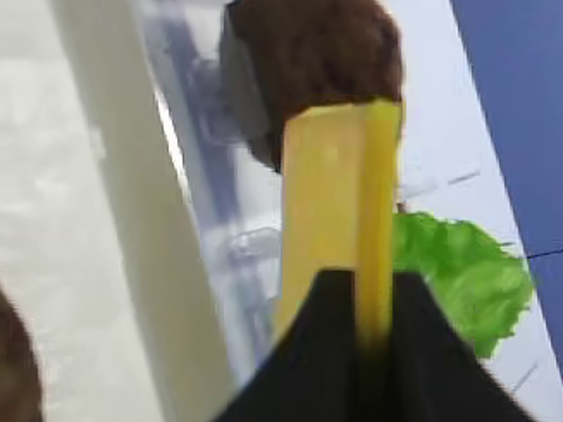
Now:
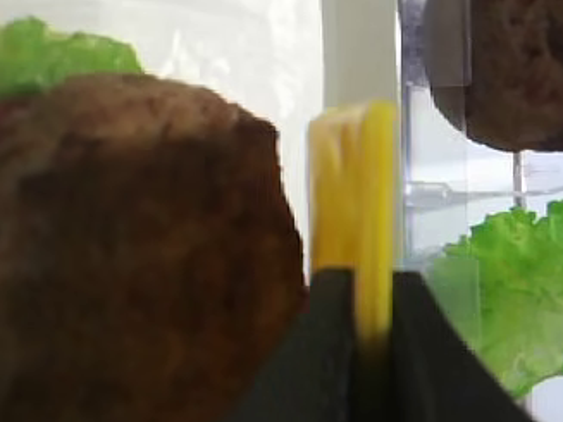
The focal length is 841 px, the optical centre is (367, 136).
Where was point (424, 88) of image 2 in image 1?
[239, 143]
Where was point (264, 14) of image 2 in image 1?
[12, 122]
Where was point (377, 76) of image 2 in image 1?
[152, 148]
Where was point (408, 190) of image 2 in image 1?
[242, 241]
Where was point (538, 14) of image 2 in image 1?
[309, 53]
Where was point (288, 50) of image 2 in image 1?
[50, 148]
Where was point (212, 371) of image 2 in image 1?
out of view
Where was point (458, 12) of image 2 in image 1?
[243, 69]
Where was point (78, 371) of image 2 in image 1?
out of view
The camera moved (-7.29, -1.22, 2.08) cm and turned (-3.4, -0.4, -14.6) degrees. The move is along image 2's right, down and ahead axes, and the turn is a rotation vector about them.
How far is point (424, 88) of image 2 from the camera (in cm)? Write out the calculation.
Match in image 1: (239, 143)
Lens distortion: small
Corrected for the turn = (239, 143) rotated by (3.4, 0.4, 14.6) degrees = (253, 62)
Parallax in x = 253 - 424 = -171 px
Pixels from centre = 253 - 367 = -114 px
Depth = (focal length · move right - pixels from centre · move ahead) / parallax = (841 · (-7.29) - (-114) · 2.08) / (-171) = (-6130.89 - (-237.12)) / (-171) = -5893.77 / (-171) = 34.5 cm
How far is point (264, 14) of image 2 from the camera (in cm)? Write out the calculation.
Match in image 1: (12, 122)
Lens distortion: small
Corrected for the turn = (12, 122) rotated by (3.4, 0.4, 14.6) degrees = (38, -16)
Parallax in x = 38 - 264 = -226 px
Pixels from centre = 38 - 367 = -329 px
Depth = (focal length · move right - pixels from centre · move ahead) / parallax = (841 · (-7.29) - (-329) · 2.08) / (-226) = (-6130.89 - (-684.32)) / (-226) = -5446.57 / (-226) = 24.1 cm
